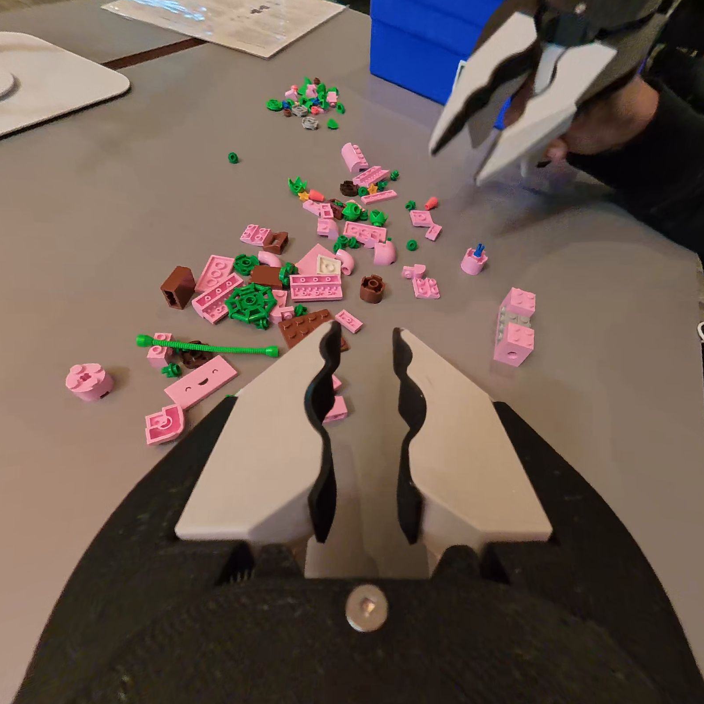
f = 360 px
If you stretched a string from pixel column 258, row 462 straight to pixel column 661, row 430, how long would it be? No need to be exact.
24 cm.
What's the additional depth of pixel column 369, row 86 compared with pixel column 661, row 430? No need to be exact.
24 cm.
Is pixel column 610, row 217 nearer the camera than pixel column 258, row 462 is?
No.
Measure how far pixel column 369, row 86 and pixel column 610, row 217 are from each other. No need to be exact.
31 cm.
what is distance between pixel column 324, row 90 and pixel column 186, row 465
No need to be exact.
44 cm.
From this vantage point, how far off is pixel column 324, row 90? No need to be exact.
40 cm.
